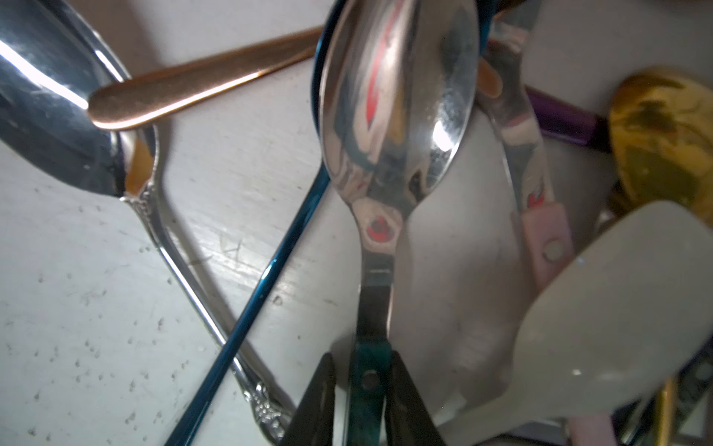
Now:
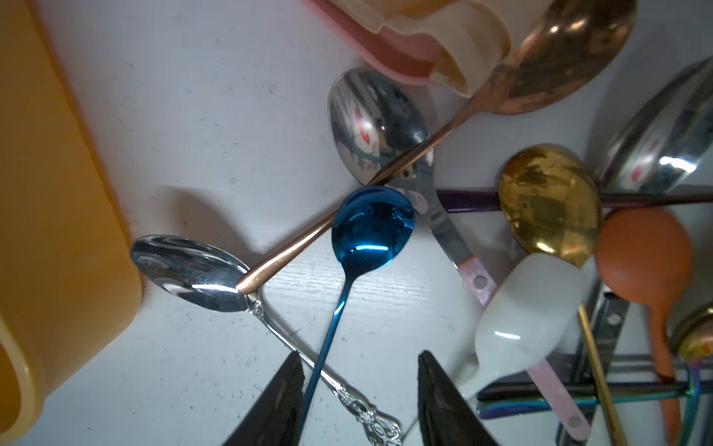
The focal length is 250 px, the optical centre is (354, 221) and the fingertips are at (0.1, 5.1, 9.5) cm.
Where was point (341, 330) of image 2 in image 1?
[280, 283]
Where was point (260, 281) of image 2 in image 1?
[148, 115]
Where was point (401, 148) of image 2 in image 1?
out of view
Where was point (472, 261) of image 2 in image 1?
[553, 208]
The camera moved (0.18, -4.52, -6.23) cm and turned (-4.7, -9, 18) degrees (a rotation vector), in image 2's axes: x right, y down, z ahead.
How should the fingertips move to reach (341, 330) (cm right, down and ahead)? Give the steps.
In image 1: (280, 283)
Lens distortion: small, but non-square pixels can throw off triangulation
Estimated depth: about 15.6 cm
Right of the camera: about -0.8 cm
Down from the camera: about 6.3 cm
From the fingertips = (right, down, depth) - fingertips = (-0.8, 6.3, 15.6) - (0.1, 5.1, 9.5) = (-0.9, 1.2, 6.1) cm
Between the fingers? no
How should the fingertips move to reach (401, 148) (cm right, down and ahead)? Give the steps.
In image 1: out of view, so can't triangulate
Estimated depth: about 10.6 cm
Right of the camera: about 2.0 cm
Down from the camera: about -2.9 cm
From the fingertips = (right, down, depth) - fingertips = (2.0, -2.9, 10.6) - (0.1, 5.1, 9.5) = (1.9, -8.0, 1.1) cm
Between the fingers? no
